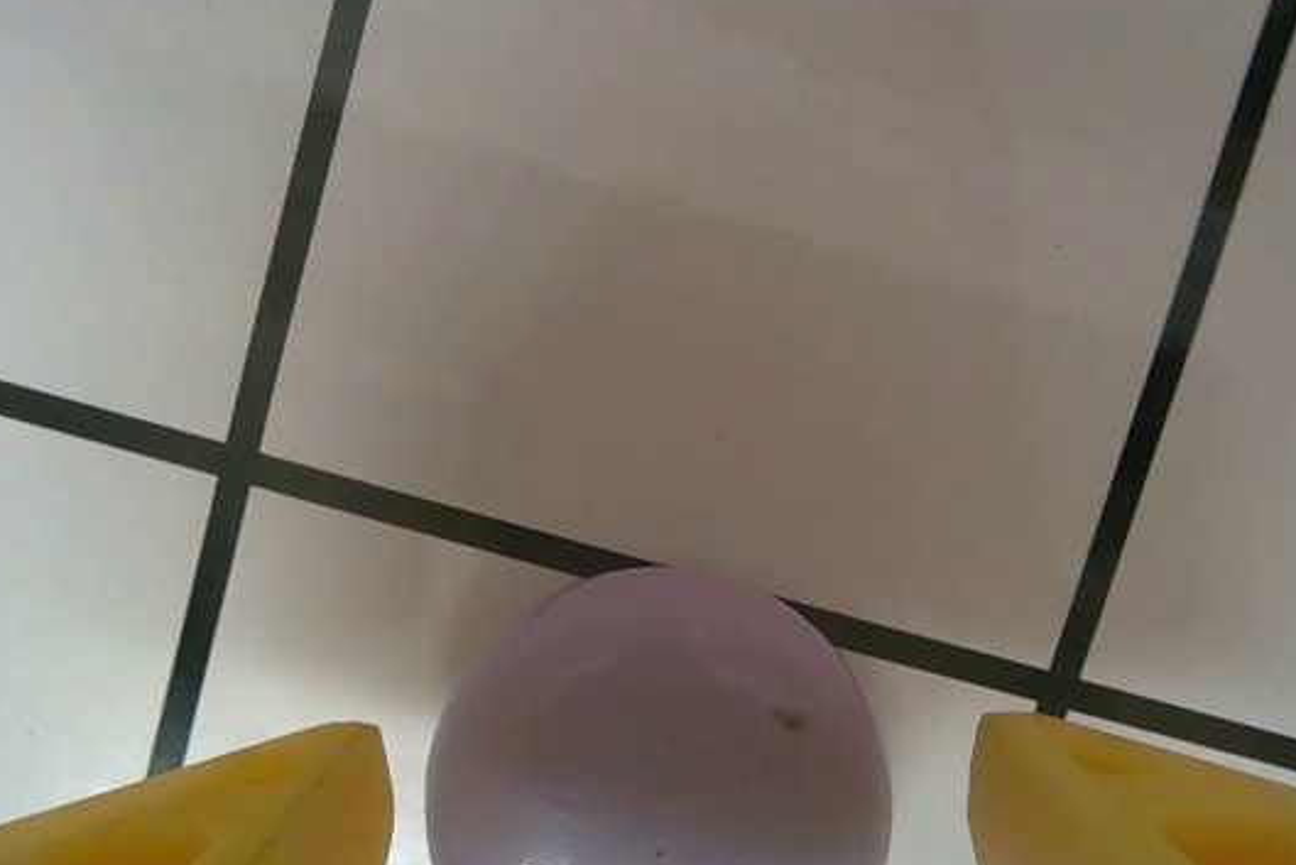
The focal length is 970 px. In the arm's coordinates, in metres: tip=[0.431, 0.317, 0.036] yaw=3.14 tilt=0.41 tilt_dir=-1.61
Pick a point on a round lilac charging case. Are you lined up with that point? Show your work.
Round lilac charging case: at (657, 780)
Where the gripper would land: (677, 769)
Gap right in the picture ≈ -0.002 m
Gap up in the picture ≈ -0.001 m
Picture right, in the arm's axes = (cos(yaw), sin(yaw)) = (cos(3.14), sin(3.14)) = (-1.000, 0.002)
Picture up, in the arm's axes = (-sin(yaw), cos(yaw)) = (-0.002, -1.000)
Move = gap right × picture right + gap up × picture up = -0.002 × (-1.000, 0.002) + (-0.001) × (-0.002, -1.000) = (0.002, 0.001) m
New position = tip + move = (0.431, 0.317) + (0.002, 0.001) = (0.433, 0.318) m
Length of the move = √(0.002² + 0.001²) = 0.002 m
Lined up (within 0.02 m)? 0.002 < 0.02, so yes
